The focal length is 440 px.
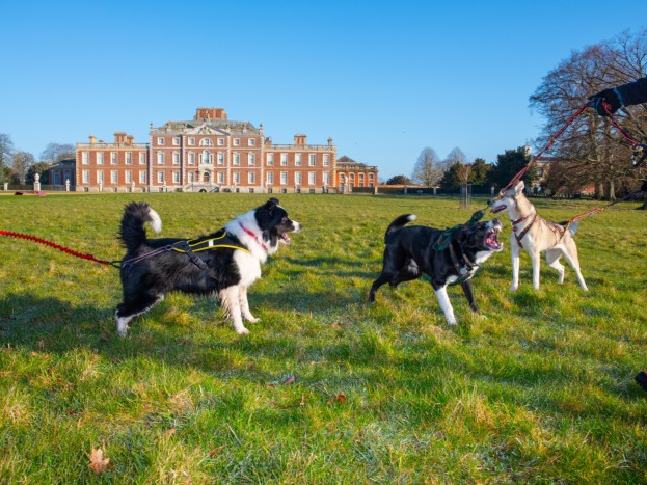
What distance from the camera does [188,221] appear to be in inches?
650

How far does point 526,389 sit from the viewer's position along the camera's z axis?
10.7ft

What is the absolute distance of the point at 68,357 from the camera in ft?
11.3

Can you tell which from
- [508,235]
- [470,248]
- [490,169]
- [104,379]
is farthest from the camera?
[490,169]

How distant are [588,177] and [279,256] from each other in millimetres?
28832

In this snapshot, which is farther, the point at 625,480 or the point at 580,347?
the point at 580,347

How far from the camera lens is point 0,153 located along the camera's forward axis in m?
77.6

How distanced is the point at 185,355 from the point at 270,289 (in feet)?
10.2

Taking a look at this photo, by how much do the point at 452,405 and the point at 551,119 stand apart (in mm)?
33602

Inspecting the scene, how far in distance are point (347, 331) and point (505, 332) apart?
1744 millimetres

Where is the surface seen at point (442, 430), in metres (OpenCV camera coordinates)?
(0.70, 1.10, 2.62)

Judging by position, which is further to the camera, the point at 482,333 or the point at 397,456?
the point at 482,333

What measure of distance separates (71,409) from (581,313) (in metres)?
5.70

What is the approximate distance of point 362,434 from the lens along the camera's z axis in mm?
2562

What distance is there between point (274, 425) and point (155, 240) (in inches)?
118

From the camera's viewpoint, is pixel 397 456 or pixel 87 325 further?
pixel 87 325

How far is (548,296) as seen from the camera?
20.4 feet

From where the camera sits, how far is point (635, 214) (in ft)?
88.1

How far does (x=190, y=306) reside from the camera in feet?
18.9

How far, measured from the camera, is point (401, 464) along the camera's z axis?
2.29 m

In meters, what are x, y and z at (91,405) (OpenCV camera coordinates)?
(-1.41, 0.99, 2.69)

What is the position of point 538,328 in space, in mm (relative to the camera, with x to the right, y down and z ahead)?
(2440, 980, 5089)

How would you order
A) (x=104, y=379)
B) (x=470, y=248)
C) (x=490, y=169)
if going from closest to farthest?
(x=104, y=379) → (x=470, y=248) → (x=490, y=169)
